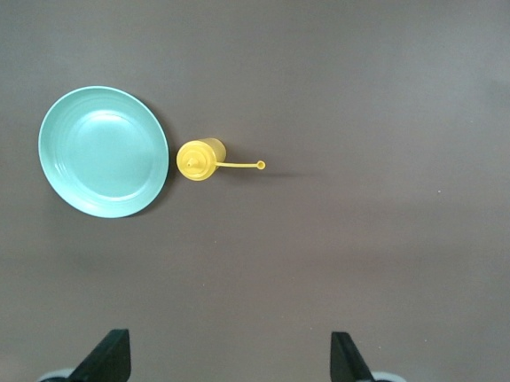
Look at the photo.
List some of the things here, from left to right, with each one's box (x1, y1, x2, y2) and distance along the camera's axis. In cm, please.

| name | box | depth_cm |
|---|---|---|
| turquoise plate | [38, 86, 169, 218] | 53.9 |
| yellow squeeze bottle | [177, 138, 265, 181] | 39.9 |

